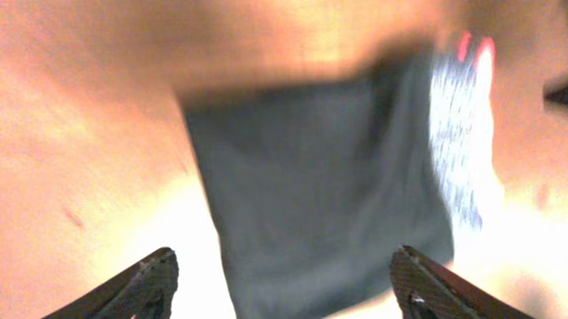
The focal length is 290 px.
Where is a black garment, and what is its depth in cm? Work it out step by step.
Position in the image: (314, 155)
Endpoints: (308, 85), (362, 301)
Apparent size = sqrt((362 - 308)**2 + (301 - 85)**2) = 223 px
Actual size ~ 20.6 cm
Depth = focal length * actual size / apparent size = 290 * 20.6 / 223 = 26.8 cm
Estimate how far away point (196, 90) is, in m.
0.225
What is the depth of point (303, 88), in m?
0.251
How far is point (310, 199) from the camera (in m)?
0.254
